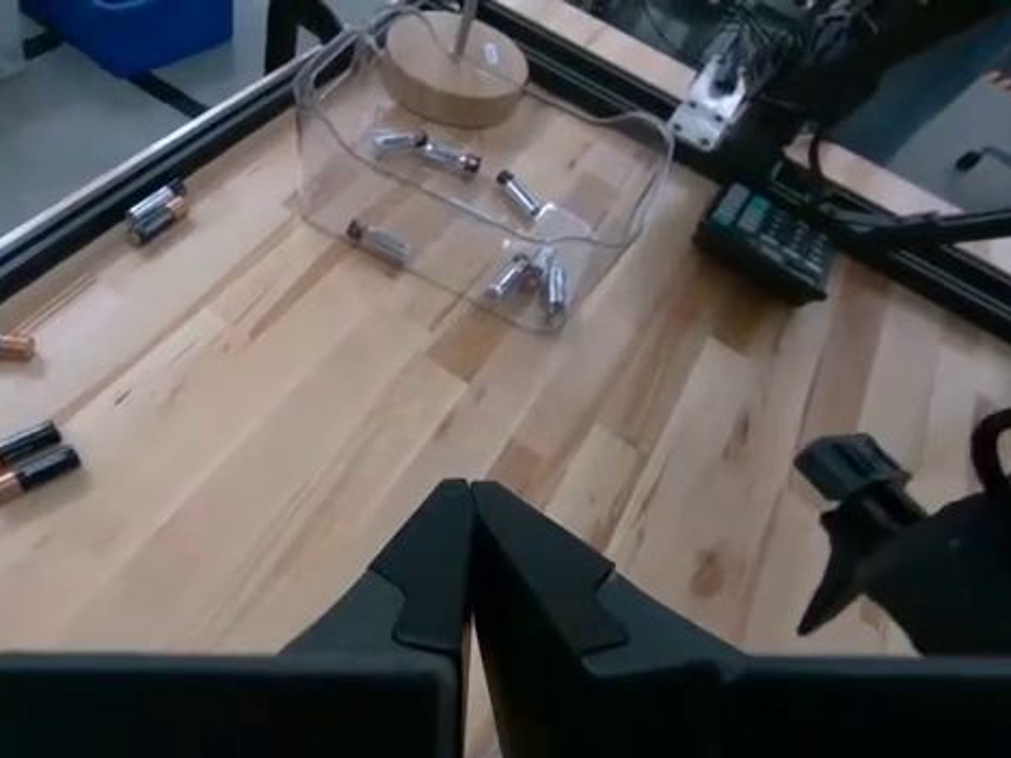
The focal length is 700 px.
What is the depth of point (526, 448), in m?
0.471
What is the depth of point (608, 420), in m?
0.498
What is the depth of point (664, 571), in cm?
44.2
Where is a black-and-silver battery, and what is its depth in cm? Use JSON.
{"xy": [381, 245], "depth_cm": 54.5}
